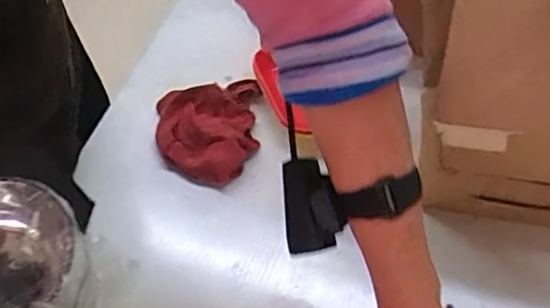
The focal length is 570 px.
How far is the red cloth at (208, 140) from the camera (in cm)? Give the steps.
Opposite edges: (213, 83), (213, 187)
True span: about 12.8 cm
Span in the image = 187 - 83 = 104 px
Distance = focal length * true span / span in the image = 570 * 12.8 / 104 = 70.2 cm
